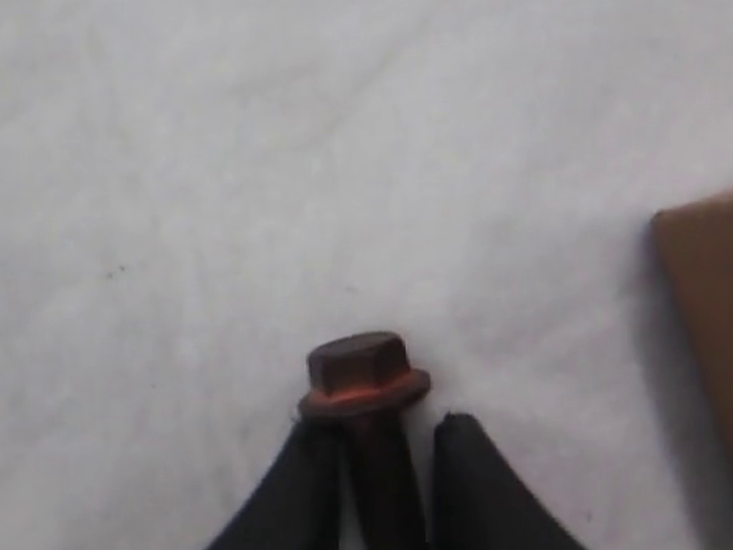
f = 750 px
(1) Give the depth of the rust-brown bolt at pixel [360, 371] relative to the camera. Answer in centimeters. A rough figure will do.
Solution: Looks like 11 cm.
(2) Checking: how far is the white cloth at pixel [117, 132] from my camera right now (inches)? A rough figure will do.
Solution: 5 in from the camera.
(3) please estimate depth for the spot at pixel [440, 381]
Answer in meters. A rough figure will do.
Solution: 0.13 m or so.
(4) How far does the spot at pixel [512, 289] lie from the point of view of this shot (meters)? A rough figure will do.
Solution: The spot at pixel [512, 289] sits about 0.13 m away.
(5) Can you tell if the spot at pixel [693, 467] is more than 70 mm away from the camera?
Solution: yes
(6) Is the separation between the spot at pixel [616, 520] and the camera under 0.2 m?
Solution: yes
